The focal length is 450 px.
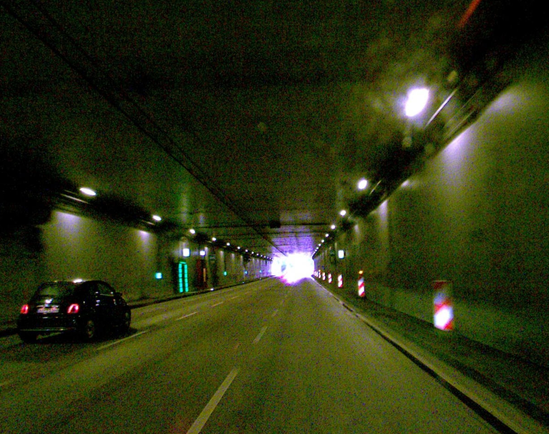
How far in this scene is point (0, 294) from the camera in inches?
544

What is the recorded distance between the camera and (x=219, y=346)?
922cm

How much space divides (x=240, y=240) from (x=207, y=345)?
41.4 m

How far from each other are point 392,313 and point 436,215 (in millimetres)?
4263

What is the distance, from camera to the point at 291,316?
15.3m

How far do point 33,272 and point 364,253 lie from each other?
50.2 ft

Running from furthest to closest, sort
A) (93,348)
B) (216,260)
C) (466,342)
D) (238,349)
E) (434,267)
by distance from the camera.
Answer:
(216,260), (434,267), (93,348), (238,349), (466,342)

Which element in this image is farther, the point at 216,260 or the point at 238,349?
the point at 216,260

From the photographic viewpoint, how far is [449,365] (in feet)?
22.3

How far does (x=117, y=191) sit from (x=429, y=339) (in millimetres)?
14950

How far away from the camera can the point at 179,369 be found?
7.11 metres

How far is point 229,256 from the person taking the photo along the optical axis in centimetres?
5679

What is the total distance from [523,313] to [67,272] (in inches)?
644

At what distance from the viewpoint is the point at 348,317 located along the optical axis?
14.5 meters

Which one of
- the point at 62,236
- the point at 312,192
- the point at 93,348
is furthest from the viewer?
the point at 312,192

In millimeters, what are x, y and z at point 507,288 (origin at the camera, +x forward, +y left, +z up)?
(7015, -3788, -1144)

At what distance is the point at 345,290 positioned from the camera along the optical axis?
2942 centimetres

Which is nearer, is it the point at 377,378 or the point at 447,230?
the point at 377,378

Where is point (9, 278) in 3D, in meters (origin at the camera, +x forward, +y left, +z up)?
(14.32, 8.26, -1.95)

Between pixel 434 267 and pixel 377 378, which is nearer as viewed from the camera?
pixel 377 378

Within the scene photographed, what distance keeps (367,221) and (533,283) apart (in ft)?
53.9

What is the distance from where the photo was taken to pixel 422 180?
39.3 ft

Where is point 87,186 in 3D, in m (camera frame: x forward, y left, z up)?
(18.06, 7.22, 1.08)
